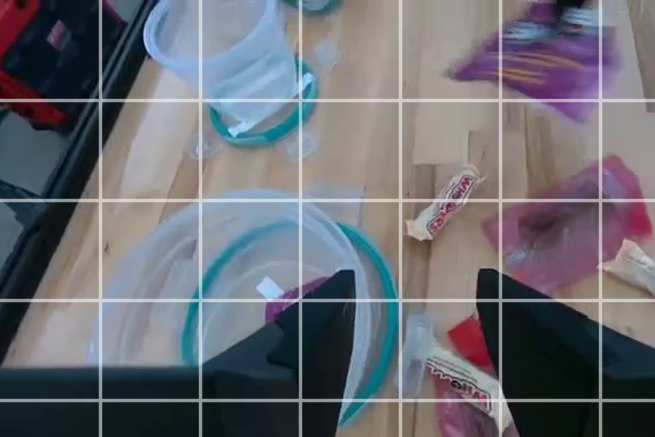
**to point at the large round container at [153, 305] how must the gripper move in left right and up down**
left 201 mm / down 119 mm

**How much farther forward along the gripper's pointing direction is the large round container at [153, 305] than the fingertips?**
180 mm

